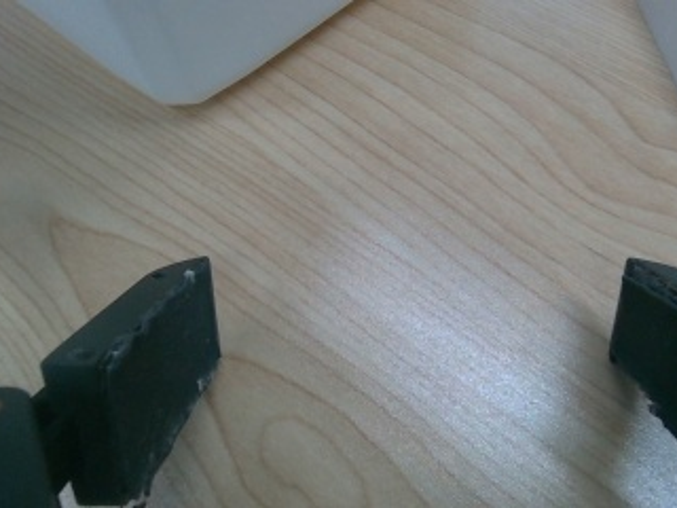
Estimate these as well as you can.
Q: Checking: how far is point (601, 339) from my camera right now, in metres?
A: 0.10
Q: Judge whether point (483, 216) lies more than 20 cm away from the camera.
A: no
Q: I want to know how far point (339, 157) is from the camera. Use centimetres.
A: 13
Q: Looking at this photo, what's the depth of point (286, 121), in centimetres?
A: 13
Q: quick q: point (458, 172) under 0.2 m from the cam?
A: yes
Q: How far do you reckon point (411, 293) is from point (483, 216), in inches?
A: 1
